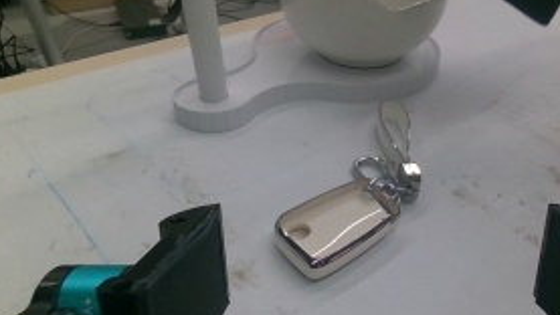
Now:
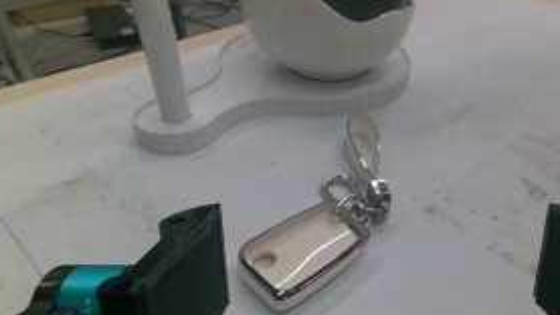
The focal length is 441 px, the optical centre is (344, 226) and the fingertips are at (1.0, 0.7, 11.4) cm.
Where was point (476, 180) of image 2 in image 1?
[503, 167]
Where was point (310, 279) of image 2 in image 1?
[342, 251]
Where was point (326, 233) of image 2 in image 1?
[358, 209]
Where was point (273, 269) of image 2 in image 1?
[308, 240]
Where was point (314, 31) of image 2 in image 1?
[349, 18]
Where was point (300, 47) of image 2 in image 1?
[333, 34]
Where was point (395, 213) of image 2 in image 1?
[424, 193]
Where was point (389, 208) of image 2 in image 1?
[419, 189]
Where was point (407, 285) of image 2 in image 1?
[435, 261]
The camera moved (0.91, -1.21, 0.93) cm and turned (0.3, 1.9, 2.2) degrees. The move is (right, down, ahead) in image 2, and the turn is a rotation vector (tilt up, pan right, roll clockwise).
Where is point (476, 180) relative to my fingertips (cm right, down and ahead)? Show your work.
Match in image 1: (503, 167)
Lens distortion: small
Without the rotation = (503, 167) rotated by (-0.3, -1.9, -2.2) degrees = (484, 164)
Parallax in y = 164 - 180 = -16 px
Pixels from centre = 164 - 226 = -62 px
Depth = (focal length · move down - pixels from centre · move ahead) / parallax = (441 · (-1.21) - (-62) · 0.93) / (-16) = (-533.61 - (-57.66)) / (-16) = -475.95 / (-16) = 29.7 cm
Right of the camera = (x - centre x) · depth / focal length = (476 - 344) · 29.7 / 441 = 8.9 cm
Down from the camera = (y - centre y) · depth / focal length = (180 - 226) · 29.7 / 441 = -3.1 cm
From the fingertips = (right, down, depth) - fingertips = (8.9, -3.1, 29.7) - (1.0, 0.7, 11.4) = (7.9, -3.8, 18.3) cm
If I closed now, would that point be between the fingertips? no
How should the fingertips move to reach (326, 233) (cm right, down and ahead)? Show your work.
Match in image 1: (358, 209)
Lens distortion: small
Without the rotation = (358, 209) rotated by (-0.3, -1.9, -2.2) degrees = (343, 211)
Parallax in y = 211 - 233 = -22 px
Pixels from centre = 211 - 226 = -15 px
Depth = (focal length · move down - pixels from centre · move ahead) / parallax = (441 · (-1.21) - (-15) · 0.93) / (-22) = (-533.61 - (-13.95)) / (-22) = -519.66 / (-22) = 23.6 cm
Right of the camera = (x - centre x) · depth / focal length = (326 - 344) · 23.6 / 441 = -1.0 cm
Down from the camera = (y - centre y) · depth / focal length = (233 - 226) · 23.6 / 441 = 0.4 cm
From the fingertips = (right, down, depth) - fingertips = (-1.0, 0.4, 23.6) - (1.0, 0.7, 11.4) = (-2.0, -0.3, 12.2) cm
If I closed now, would that point be between the fingertips? no
